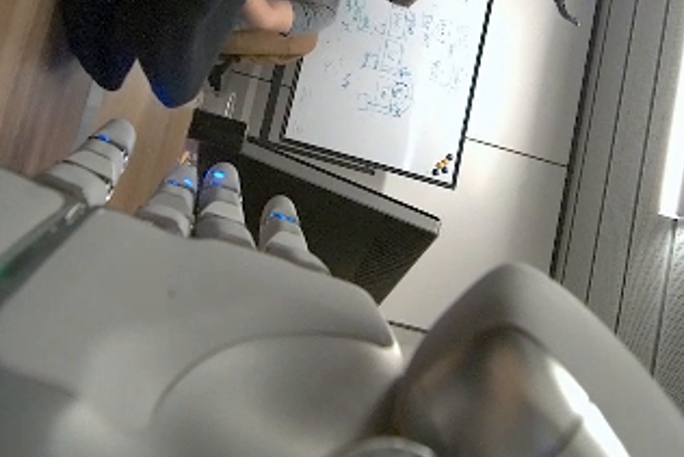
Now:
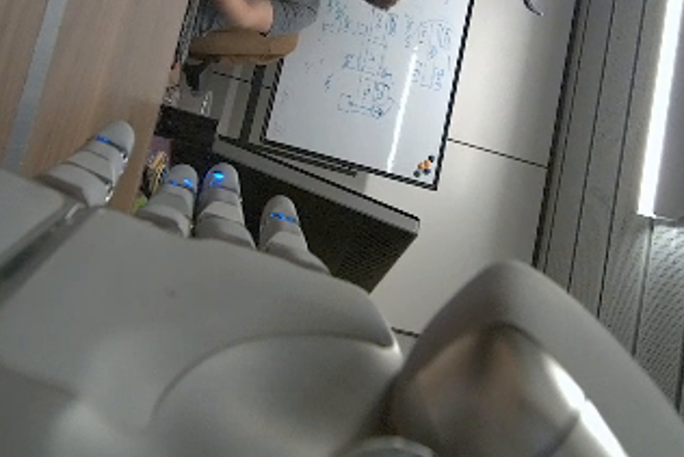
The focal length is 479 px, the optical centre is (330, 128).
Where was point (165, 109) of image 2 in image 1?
[197, 112]
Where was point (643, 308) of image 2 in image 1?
[666, 308]
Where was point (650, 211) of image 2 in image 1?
[672, 212]
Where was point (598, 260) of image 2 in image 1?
[618, 261]
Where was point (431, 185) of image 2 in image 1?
[450, 184]
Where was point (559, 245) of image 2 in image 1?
[579, 245]
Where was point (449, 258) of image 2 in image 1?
[467, 258]
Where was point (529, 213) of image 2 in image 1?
[548, 212]
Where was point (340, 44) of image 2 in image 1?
[359, 43]
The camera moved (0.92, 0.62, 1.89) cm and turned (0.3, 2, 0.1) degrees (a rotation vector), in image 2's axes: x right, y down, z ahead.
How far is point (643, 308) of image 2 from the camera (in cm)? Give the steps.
Same point in image 1: (666, 308)
Lens distortion: small, but non-square pixels can throw off triangulation
Depth by eye ≈ 171.1 cm
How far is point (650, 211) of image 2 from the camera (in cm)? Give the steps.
Same point in image 1: (672, 212)
Lens distortion: small, but non-square pixels can throw off triangulation
Depth by eye ≈ 165.1 cm
